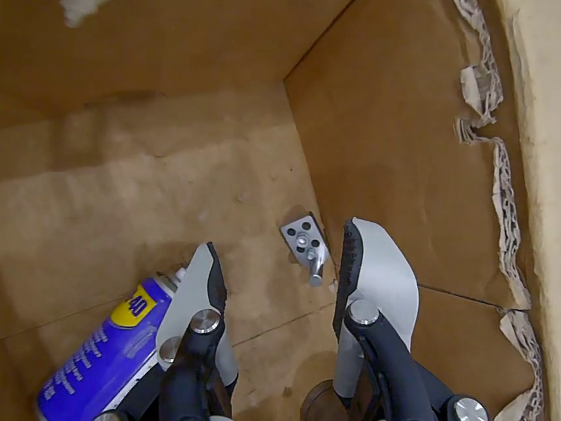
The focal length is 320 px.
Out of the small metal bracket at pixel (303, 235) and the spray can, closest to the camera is the spray can.
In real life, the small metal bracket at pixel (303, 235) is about 4 cm long.
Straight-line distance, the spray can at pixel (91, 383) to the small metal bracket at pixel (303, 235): 14 cm.
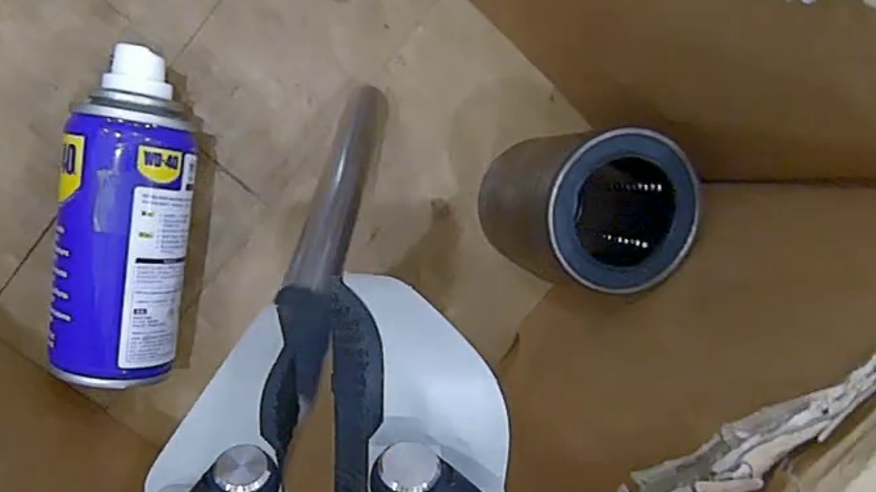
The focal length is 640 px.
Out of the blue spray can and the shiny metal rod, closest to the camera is the blue spray can.
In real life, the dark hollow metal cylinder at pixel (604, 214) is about 8 cm long.
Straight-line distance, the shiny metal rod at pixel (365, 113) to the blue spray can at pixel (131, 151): 9 cm.
